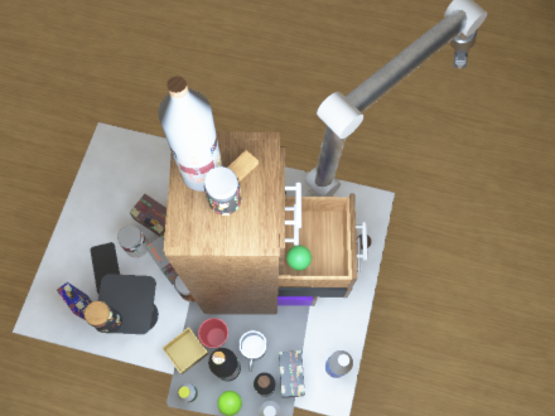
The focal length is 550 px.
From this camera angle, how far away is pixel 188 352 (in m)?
1.63

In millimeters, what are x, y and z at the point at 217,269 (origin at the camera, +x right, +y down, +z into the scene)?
(-129, 132, 1174)

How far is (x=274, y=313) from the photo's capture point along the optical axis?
5.422ft

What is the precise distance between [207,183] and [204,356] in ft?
2.51

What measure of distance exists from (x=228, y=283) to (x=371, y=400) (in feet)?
4.33

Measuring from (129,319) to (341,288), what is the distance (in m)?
0.58

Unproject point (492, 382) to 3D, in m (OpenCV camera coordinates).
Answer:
(0.939, 0.764, 2.346)

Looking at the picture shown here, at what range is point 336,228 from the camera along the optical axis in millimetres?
1495

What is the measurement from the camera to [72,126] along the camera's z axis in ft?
9.15

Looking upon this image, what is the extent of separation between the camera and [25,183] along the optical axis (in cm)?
267.4

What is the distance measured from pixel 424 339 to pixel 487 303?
0.35 meters

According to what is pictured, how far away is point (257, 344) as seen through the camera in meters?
1.64

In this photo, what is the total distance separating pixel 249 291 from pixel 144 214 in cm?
52.4

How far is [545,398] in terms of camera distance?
7.617ft

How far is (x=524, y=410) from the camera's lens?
2.30 m

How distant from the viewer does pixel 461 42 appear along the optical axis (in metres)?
1.54

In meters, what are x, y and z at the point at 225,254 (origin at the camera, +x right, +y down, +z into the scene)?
(-0.103, 0.091, 1.079)

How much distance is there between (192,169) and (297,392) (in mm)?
791
